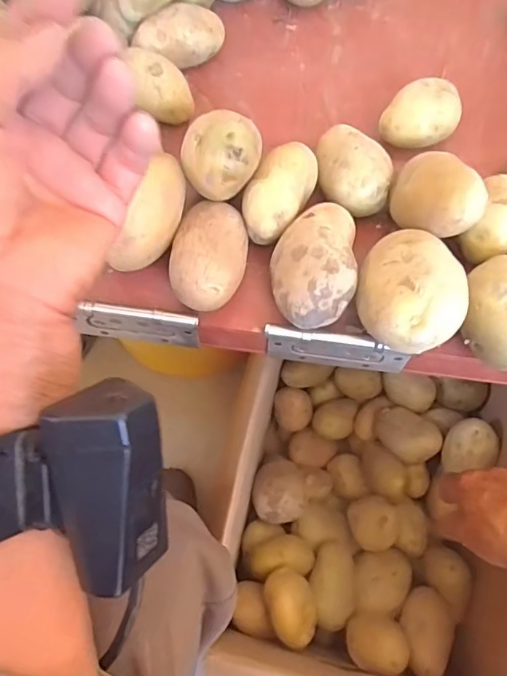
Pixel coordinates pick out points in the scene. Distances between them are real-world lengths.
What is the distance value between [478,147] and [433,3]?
188 millimetres

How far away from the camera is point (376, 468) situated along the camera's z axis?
58.4 cm

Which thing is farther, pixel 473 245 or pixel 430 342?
pixel 473 245

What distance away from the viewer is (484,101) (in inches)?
17.02

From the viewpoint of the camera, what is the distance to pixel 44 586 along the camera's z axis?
0.179 meters

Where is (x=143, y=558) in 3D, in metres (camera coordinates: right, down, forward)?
(-0.039, 0.078, 0.178)

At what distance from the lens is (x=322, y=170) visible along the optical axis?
36.5 cm

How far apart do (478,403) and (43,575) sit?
549 millimetres

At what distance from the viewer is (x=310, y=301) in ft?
1.012

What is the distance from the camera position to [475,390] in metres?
0.600

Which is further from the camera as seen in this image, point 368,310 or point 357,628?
point 357,628

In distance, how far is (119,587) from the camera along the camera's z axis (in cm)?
16.9

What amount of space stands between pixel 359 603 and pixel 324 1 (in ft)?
1.949

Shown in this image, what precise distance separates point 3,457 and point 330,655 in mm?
472

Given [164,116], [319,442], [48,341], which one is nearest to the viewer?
[48,341]

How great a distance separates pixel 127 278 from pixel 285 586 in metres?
0.323

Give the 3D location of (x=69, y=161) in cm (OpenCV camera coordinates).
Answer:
(-7.4, -7.1, 20.2)

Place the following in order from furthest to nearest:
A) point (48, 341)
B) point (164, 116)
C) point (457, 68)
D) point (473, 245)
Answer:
1. point (457, 68)
2. point (164, 116)
3. point (473, 245)
4. point (48, 341)

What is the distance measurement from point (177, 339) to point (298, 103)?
0.230 meters

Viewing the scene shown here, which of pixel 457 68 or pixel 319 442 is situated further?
pixel 319 442

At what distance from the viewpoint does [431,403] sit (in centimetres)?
61.3

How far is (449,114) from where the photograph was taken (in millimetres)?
380

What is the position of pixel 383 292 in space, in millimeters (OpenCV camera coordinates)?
(77, -27, 298)
